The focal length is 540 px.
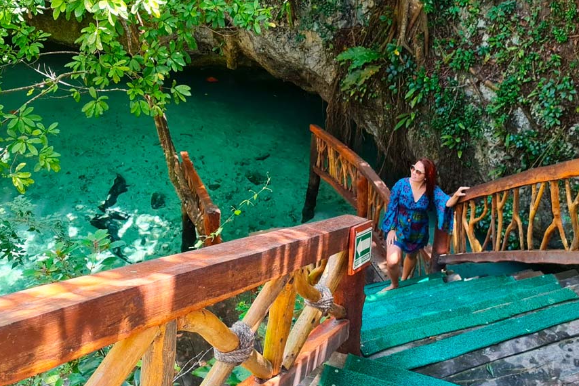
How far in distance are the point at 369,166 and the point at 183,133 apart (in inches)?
190

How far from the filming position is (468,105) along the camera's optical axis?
24.6ft

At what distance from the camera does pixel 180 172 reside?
697 centimetres

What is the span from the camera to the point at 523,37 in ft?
22.8

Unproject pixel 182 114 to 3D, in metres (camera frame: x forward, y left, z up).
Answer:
(11.11, 2.18, 1.60)

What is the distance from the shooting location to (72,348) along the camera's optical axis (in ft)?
3.94

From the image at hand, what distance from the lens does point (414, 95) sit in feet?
26.1

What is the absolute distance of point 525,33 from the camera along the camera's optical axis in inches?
273

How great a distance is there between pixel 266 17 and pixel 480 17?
12.4 feet

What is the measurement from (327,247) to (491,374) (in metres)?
1.44

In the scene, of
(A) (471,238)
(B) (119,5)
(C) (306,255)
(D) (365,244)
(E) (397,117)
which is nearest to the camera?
(C) (306,255)

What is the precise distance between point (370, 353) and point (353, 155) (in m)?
4.58

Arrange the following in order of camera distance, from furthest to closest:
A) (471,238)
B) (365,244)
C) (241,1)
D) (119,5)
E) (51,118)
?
(51,118) > (471,238) > (241,1) > (119,5) > (365,244)

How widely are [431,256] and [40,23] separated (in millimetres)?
9800

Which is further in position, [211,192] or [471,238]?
[211,192]

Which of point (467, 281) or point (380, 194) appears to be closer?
point (467, 281)

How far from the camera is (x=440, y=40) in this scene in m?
7.66

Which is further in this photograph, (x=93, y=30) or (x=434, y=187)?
(x=434, y=187)

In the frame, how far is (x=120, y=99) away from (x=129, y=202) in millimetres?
3002

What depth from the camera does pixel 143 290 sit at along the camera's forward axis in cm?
136

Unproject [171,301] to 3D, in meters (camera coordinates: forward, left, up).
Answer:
(1.46, 0.32, -0.29)

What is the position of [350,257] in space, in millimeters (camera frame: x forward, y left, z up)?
(2569, -291, -310)

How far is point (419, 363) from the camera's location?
10.0ft
